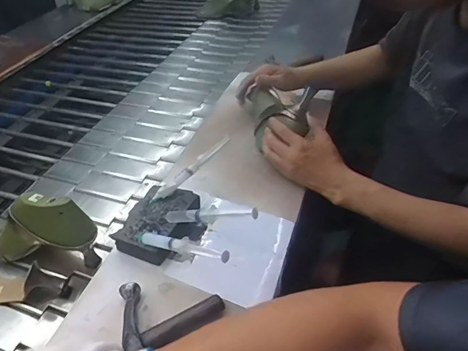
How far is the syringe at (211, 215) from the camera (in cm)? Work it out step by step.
Opposite edges: (164, 217), (258, 214)
Physical span ≈ 13.1 cm
Apparent span = √((258 - 164)² + (217 - 214)²) = 94 px
Focal length ≈ 390 px
Distance = focal length · physical span / apparent span = 390 · 13.1 / 94 = 54.4 cm
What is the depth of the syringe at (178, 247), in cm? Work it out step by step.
Opposite edges: (138, 236), (229, 256)
Physical span ≈ 12.5 cm
Apparent span = √((229 - 138)² + (256 - 236)²) = 93 px
Distance = focal length · physical span / apparent span = 390 · 12.5 / 93 = 52.4 cm
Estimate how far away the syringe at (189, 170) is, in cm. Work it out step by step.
Opposite edges: (152, 201), (230, 137)
Physical span ≈ 16.5 cm
Apparent span = √((230 - 152)² + (201 - 137)²) = 101 px
Distance = focal length · physical span / apparent span = 390 · 16.5 / 101 = 63.7 cm
